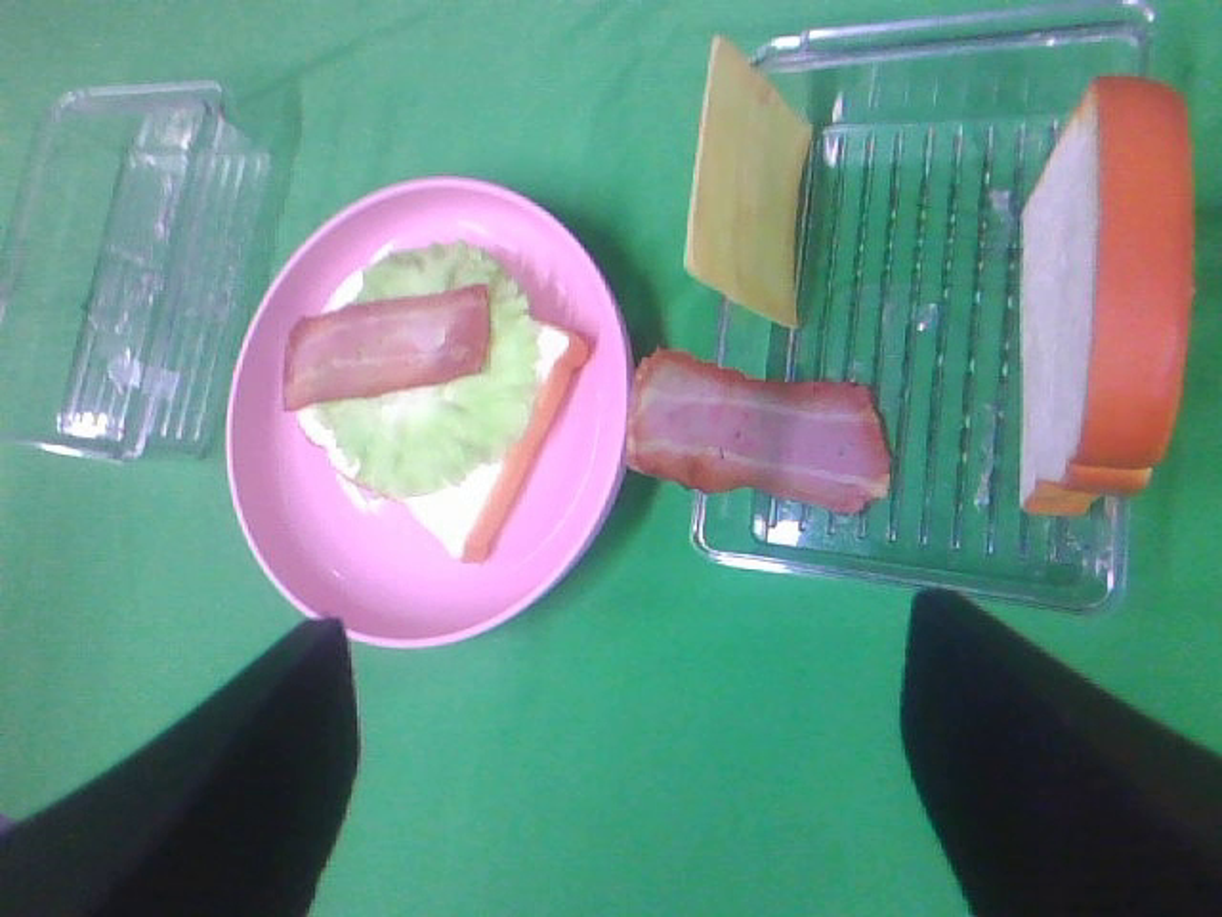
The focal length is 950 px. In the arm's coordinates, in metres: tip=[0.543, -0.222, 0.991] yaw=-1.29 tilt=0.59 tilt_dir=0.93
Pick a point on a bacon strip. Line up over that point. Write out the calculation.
Bacon strip: pixel (711, 428)
Where the gripper would land: (863, 595)
Gap right in the picture ~ -0.046 m
Gap up in the picture ~ 0.058 m
Picture right, in the arm's axes = (cos(yaw), sin(yaw)) = (cos(-1.29), sin(-1.29)) = (0.277, -0.961)
Picture up, in the arm's axes = (-sin(yaw), cos(yaw)) = (0.961, 0.277)
Move = gap right * picture right + gap up * picture up = -0.046 * (0.277, -0.961) + 0.058 * (0.961, 0.277) = (0.043, 0.060) m
Target = tip + move = (0.543, -0.222) + (0.043, 0.060) = (0.586, -0.162) m
Length of the move = sqrt(0.043**2 + 0.060**2) = 0.074 m
Lined up before the move (within 0.02 m)? 0.074 >= 0.02, so no
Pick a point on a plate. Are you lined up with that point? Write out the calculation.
Plate: pixel (354, 562)
Where the gripper would land: (863, 595)
Gap right in the picture ~ -0.226 m
Gap up in the picture ~ 0.006 m
Picture right, in the arm's axes = (cos(yaw), sin(yaw)) = (cos(-1.29), sin(-1.29)) = (0.277, -0.961)
Picture up, in the arm's axes = (-sin(yaw), cos(yaw)) = (0.961, 0.277)
Move = gap right * picture right + gap up * picture up = -0.226 * (0.277, -0.961) + 0.006 * (0.961, 0.277) = (-0.057, 0.219) m
Target = tip + move = (0.543, -0.222) + (-0.057, 0.219) = (0.486, -0.003) m
Length of the move = sqrt((-0.057)**2 + 0.219**2) = 0.226 m
Lined up (within 0.02 m)? 0.226 >= 0.02, so no
